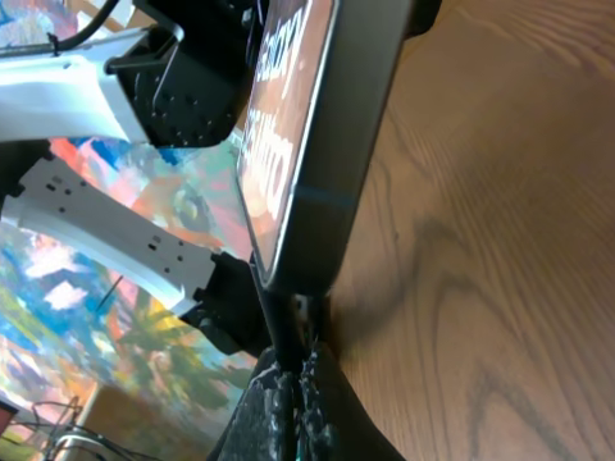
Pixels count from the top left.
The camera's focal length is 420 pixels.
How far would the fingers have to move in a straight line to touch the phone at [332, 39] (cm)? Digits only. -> 7.6
